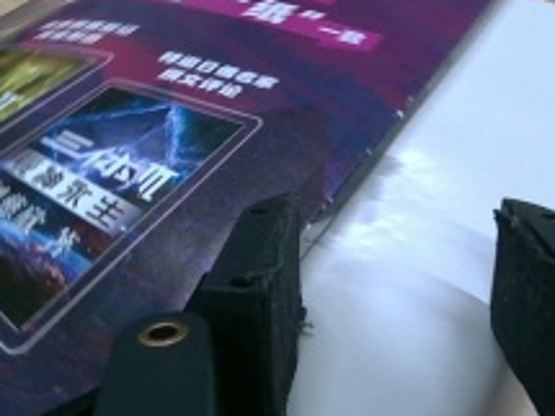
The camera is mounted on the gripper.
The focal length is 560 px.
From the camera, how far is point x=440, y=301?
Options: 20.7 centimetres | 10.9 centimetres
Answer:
10.9 centimetres
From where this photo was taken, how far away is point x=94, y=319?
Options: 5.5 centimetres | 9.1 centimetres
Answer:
9.1 centimetres
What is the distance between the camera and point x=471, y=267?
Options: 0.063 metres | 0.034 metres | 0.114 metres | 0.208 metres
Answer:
0.114 metres
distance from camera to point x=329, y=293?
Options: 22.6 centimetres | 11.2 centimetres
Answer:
11.2 centimetres
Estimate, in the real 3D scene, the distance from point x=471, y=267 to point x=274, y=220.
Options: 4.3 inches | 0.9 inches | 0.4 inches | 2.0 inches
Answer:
2.0 inches
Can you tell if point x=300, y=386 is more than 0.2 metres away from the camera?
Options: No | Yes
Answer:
No
